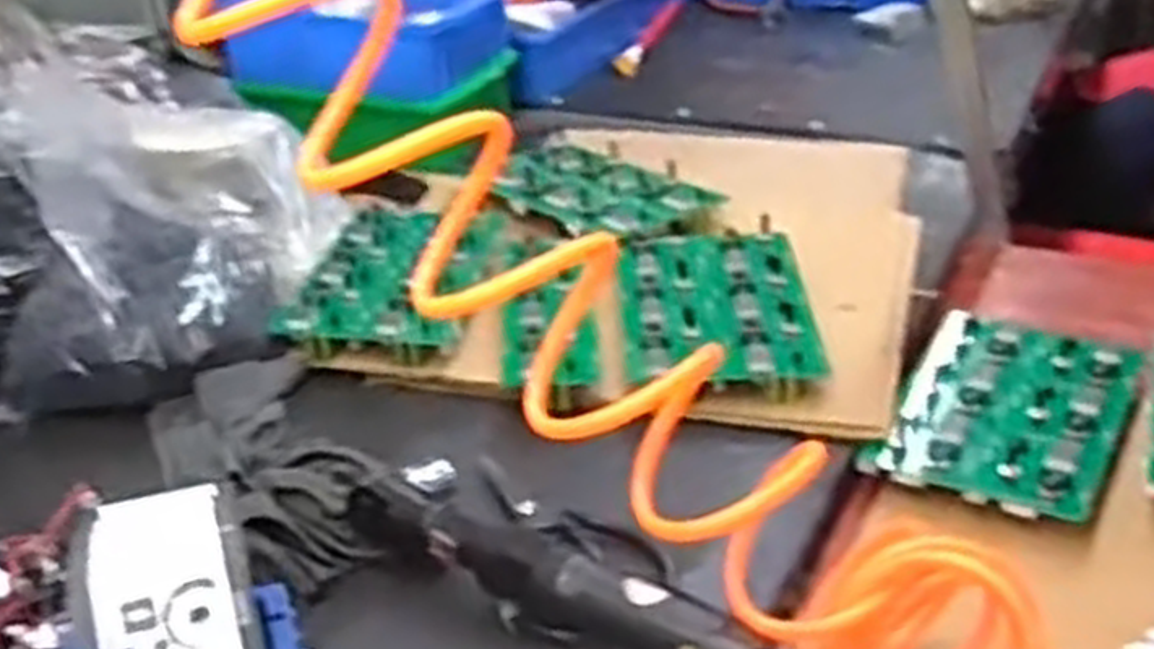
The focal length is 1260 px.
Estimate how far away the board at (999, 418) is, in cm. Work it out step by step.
Endpoints: (906, 388), (1122, 445)
Physical size ≈ 14.2 cm
Apparent size = √((1122 - 906)² + (445 - 388)²) = 223 px
Distance from the camera = focal length × physical size / apparent size = 1260 × 14.2 / 223 = 80.2 cm
